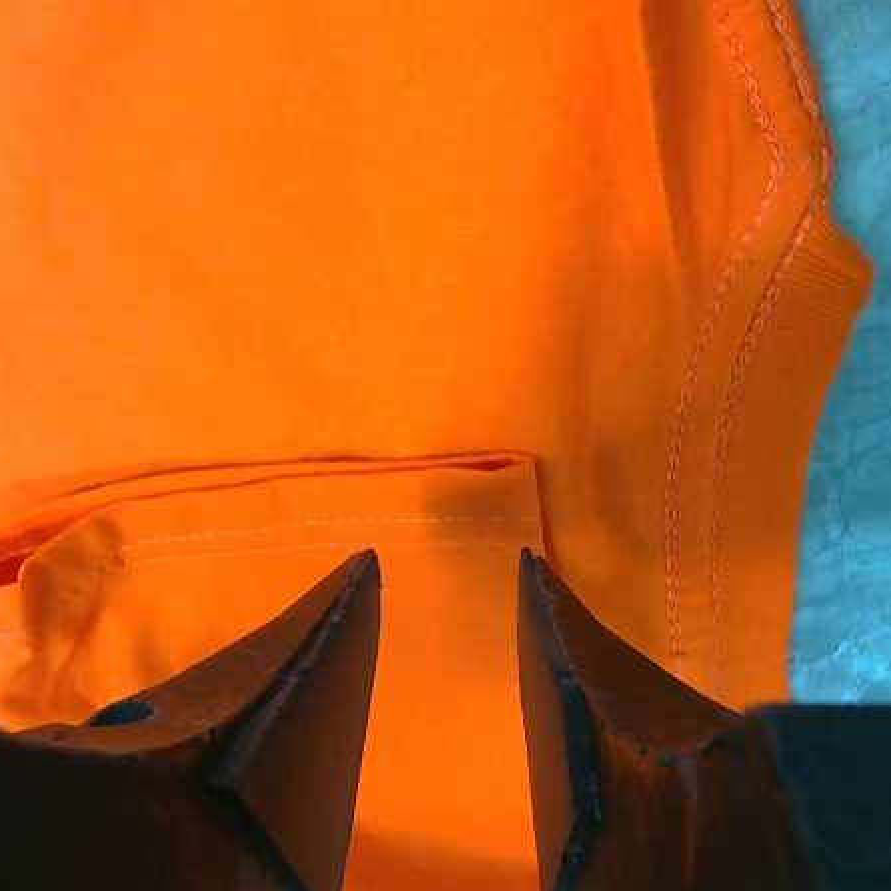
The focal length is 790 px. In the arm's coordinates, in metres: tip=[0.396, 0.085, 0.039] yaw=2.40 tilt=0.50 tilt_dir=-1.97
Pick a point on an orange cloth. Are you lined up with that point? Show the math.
Orange cloth: pixel (214, 298)
Where the gripper would land: (470, 517)
Gap right in the picture ≈ -0.055 m
Gap up in the picture ≈ 0.045 m
Picture right, in the arm's axes = (cos(yaw), sin(yaw)) = (cos(2.40), sin(2.40)) = (-0.737, 0.675)
Picture up, in the arm's axes = (-sin(yaw), cos(yaw)) = (-0.675, -0.737)
Move = gap right * picture right + gap up * picture up = -0.055 * (-0.737, 0.675) + 0.045 * (-0.675, -0.737) = (0.010, -0.070) m
Goal = tip + move = (0.396, 0.085) + (0.010, -0.070) = (0.406, 0.015) m
Distance to move = sqrt(0.010^2 + (-0.070)^2) = 0.071 m
Lined up (within 0.02 m)? 0.071 >= 0.02, so no
